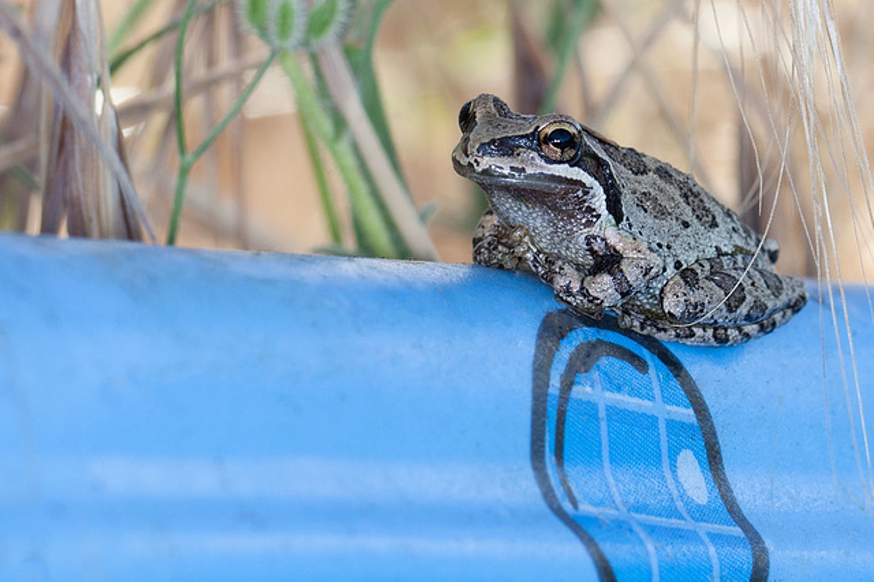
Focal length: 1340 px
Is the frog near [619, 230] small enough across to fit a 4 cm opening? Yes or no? Yes
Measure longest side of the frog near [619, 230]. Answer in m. close to 0.038 m
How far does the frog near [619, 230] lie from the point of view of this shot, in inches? 5.4 in, roughly.
